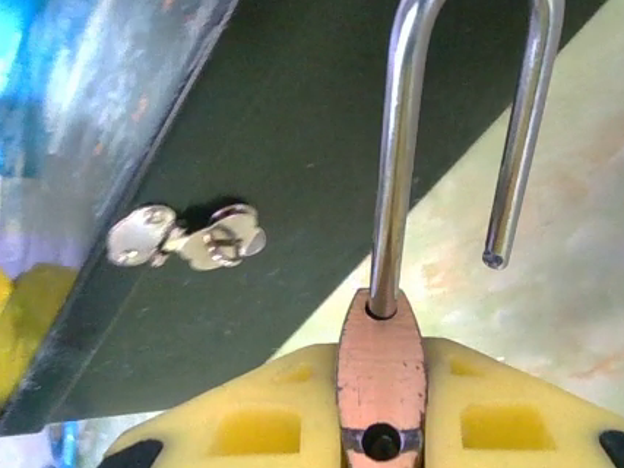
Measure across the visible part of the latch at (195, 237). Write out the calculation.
Actual size ≈ 4.0 cm
Opposite edges: (107, 239), (264, 236)
Size in the image = √((264 - 107)² + (239 - 236)²) = 157 px
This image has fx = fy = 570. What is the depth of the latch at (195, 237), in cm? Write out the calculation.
Depth = focal length × actual size / size in the image = 570 × 4.0 / 157 = 14.5 cm
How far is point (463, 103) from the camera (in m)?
0.147
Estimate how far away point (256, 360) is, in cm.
21.9
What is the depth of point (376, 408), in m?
0.071
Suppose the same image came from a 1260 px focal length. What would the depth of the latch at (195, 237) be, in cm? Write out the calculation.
Depth = focal length × actual size / size in the image = 1260 × 4.0 / 157 = 32.1 cm
